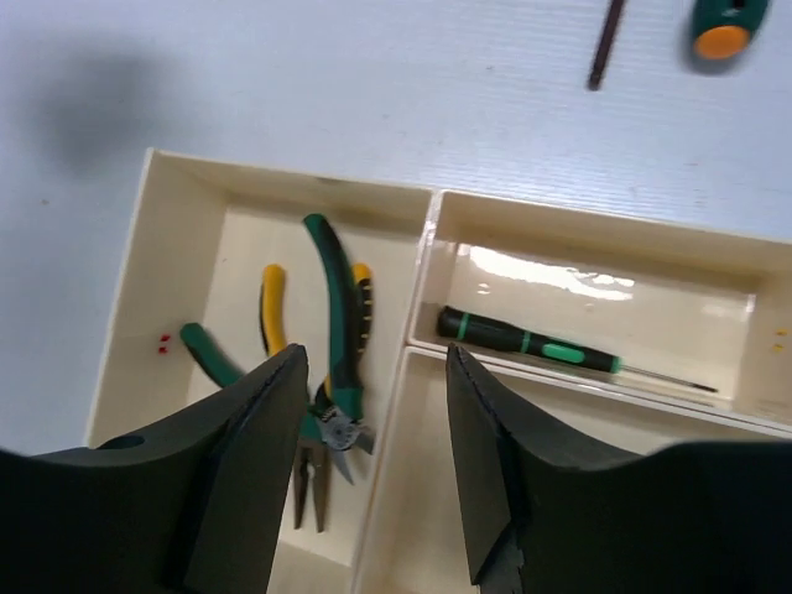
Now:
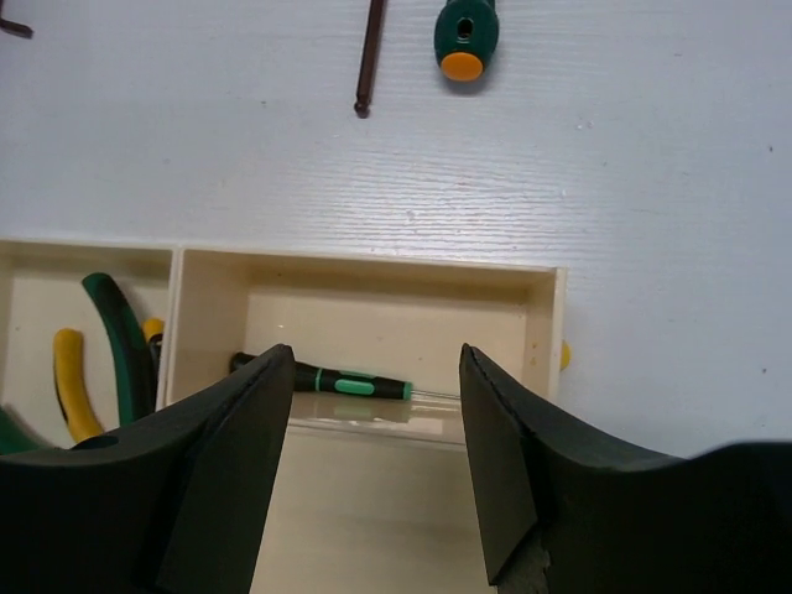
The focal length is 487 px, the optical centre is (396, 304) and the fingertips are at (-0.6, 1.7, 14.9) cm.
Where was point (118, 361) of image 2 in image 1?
[333, 301]
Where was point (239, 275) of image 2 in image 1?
[456, 231]
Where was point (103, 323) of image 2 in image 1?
[321, 262]
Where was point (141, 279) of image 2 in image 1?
[350, 226]
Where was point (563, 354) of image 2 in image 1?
out of view
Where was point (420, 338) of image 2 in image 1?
[632, 314]
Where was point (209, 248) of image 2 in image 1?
[467, 194]
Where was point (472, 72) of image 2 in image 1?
[729, 50]
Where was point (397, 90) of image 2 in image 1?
[634, 65]
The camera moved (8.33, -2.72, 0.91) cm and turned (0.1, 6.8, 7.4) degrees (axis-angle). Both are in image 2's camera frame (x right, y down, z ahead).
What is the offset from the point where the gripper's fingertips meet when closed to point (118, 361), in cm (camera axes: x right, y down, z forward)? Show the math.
In image 1: (333, 301)
Lens distortion: small
With the camera's turn undone = (333, 301) rotated by (-0.1, -6.8, -7.4) degrees = (273, 314)
Disparity in x = 273 - 118 = 155 px
Pixels from centre = 273 - 396 = -123 px
Depth = (focal length * move right - pixels from centre * move ahead) / disparity = (487 * 8.33 - (-123) * 0.91) / 155 = (4056.71 - (-111.93)) / 155 = 4168.64 / 155 = 26.9 cm
Right of the camera ~ -15.6 cm
Down from the camera ~ 3.2 cm
Offset = (right, down, depth) - fingertips = (-15.6, 3.2, 26.9) - (-0.6, 1.7, 14.9) = (-15.0, 1.5, 12.0) cm
Would closing now pinch that exact spot? no
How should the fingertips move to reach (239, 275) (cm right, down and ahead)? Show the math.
In image 1: (456, 231)
Lens distortion: small
With the camera's turn undone = (456, 231) rotated by (-0.1, -6.8, -7.4) degrees = (388, 229)
Disparity in x = 388 - 239 = 149 px
Pixels from centre = 388 - 396 = -8 px
Depth = (focal length * move right - pixels from centre * move ahead) / disparity = (487 * 8.33 - (-8) * 0.91) / 149 = (4056.71 - (-7.28)) / 149 = 4063.99 / 149 = 27.3 cm
Right of the camera = (x - centre x) * depth / focal length = (239 - 396) * 27.3 / 487 = -8.8 cm
Down from the camera = (y - centre y) * depth / focal length = (275 - 304) * 27.3 / 487 = -1.6 cm
Offset = (right, down, depth) - fingertips = (-8.8, -1.6, 27.3) - (-0.6, 1.7, 14.9) = (-8.2, -3.3, 12.4) cm
Would closing now pinch that exact spot? no
